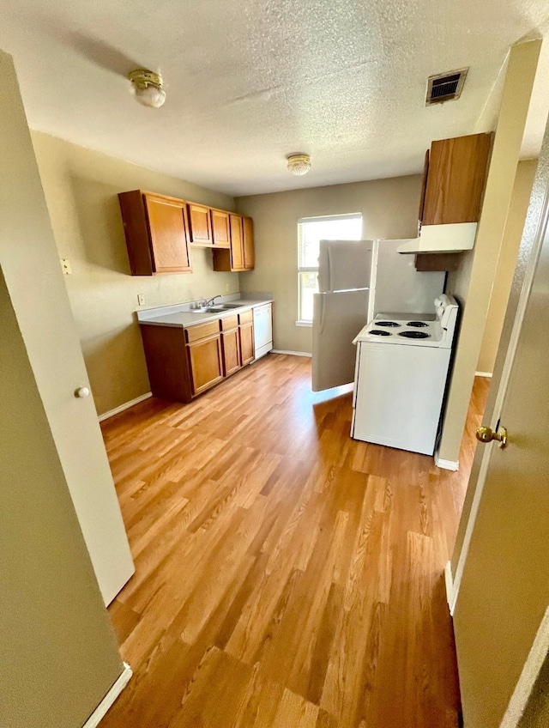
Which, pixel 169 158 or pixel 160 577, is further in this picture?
pixel 169 158

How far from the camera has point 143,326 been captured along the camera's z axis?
3121 millimetres

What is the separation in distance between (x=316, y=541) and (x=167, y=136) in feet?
9.92

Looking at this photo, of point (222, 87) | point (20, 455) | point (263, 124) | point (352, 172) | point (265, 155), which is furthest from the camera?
point (352, 172)

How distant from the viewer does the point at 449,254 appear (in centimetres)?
248

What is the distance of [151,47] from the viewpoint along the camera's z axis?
131 cm

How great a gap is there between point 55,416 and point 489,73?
2702 mm

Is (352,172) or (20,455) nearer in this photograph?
(20,455)

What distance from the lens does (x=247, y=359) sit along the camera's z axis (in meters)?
4.13

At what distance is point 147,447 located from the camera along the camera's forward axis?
2426 mm

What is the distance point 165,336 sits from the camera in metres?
3.04

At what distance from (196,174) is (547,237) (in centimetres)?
356

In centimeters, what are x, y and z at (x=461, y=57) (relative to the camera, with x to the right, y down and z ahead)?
(95, -155, 145)

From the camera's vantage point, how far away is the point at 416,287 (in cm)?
284

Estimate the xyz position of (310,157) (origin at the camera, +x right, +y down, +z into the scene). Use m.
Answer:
(0.36, -2.02, 2.81)

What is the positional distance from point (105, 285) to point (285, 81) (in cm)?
220

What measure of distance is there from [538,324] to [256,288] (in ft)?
14.1

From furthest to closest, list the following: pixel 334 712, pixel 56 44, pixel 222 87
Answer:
pixel 222 87 → pixel 56 44 → pixel 334 712

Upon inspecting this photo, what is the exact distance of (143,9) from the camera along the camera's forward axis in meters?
1.12

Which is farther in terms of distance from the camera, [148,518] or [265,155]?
[265,155]

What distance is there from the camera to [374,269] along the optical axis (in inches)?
113

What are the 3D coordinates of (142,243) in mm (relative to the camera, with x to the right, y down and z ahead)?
(-1293, -1184, 2812)

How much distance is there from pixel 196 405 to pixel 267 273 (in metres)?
2.48
